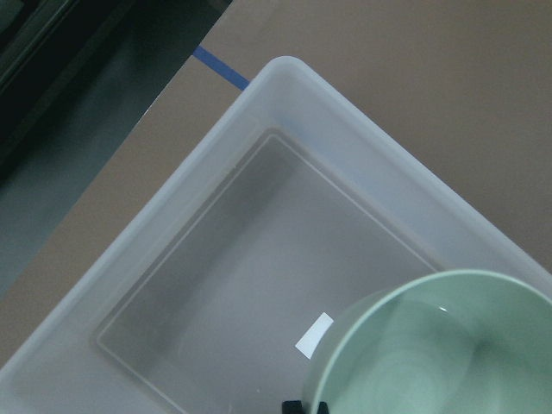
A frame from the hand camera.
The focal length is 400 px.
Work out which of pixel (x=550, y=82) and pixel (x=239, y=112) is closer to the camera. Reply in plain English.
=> Weighing pixel (x=550, y=82) against pixel (x=239, y=112) for camera distance, the nearer is pixel (x=239, y=112).
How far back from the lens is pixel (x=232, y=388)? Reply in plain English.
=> Relative to the camera, pixel (x=232, y=388) sits at a depth of 11.9 inches.
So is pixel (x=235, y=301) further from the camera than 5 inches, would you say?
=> yes
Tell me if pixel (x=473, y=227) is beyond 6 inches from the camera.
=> yes
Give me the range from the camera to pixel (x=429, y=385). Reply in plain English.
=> Pixel (x=429, y=385) sits 8.6 inches from the camera.
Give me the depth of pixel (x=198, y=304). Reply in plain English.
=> The distance between the lens and pixel (x=198, y=304) is 12.0 inches.
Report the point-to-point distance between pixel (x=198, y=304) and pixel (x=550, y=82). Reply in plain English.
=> Measured in 3D, the distance from pixel (x=198, y=304) to pixel (x=550, y=82) is 13.9 inches.
